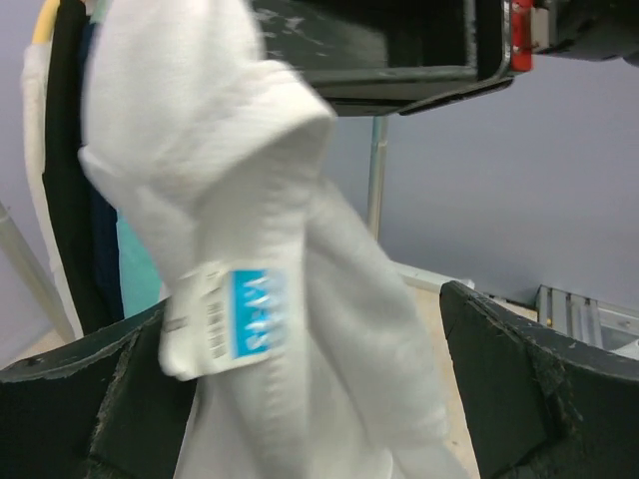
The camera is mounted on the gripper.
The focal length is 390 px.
[INFO] camera range to the drooping white cloth at x=270, y=249: 8.4 centimeters
[INFO] viewer distance to the point at x=67, y=452: 6.9 centimeters
[INFO] depth order the blue-and-white tag at x=240, y=314 vs the point at x=420, y=209 - farther: the point at x=420, y=209
[INFO] lens-to-point at x=596, y=97 distance: 50.2 centimeters
[INFO] the drooping white cloth at x=270, y=249–the point at x=420, y=209 distance: 63.8 centimeters
